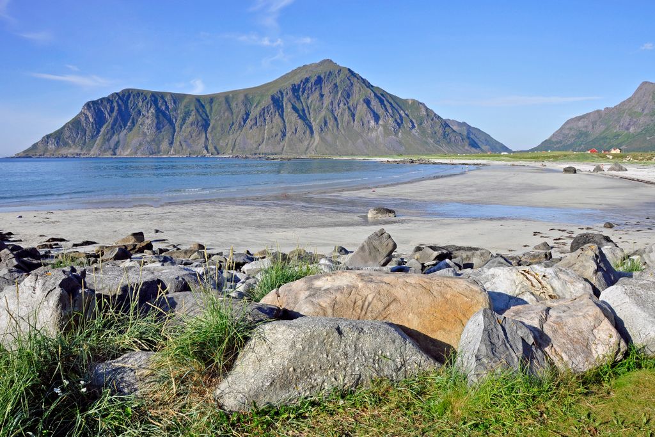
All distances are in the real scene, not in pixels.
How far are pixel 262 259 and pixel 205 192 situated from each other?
112 feet

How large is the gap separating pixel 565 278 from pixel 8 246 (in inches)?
599

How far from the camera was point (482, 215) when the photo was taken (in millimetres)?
25859

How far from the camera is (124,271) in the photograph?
6.62m

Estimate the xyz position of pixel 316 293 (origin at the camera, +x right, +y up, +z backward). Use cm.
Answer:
(-13, -89, -573)

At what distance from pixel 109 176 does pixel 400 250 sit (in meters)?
68.6

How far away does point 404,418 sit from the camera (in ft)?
13.2

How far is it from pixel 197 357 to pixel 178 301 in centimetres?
147

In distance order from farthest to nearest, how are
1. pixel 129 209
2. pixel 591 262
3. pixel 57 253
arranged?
1. pixel 129 209
2. pixel 57 253
3. pixel 591 262

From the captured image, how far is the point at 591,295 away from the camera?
5.70 meters

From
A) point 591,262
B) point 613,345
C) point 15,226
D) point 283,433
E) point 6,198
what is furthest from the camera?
point 6,198

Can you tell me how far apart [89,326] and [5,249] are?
1070 cm

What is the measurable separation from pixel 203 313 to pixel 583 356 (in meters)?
3.76

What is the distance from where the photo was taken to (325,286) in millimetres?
5852

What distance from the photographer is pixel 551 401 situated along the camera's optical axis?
4.18 meters

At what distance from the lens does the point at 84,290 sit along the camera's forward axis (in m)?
5.30

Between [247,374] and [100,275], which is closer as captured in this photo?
[247,374]

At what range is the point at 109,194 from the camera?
43375 millimetres

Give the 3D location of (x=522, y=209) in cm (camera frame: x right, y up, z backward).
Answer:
(1156, 53, -2864)

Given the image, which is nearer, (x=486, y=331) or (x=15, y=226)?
(x=486, y=331)

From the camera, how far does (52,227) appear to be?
2292 cm

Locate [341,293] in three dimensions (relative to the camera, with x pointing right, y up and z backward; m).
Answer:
(0.16, -0.88, -5.64)

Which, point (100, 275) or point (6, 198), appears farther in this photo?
point (6, 198)
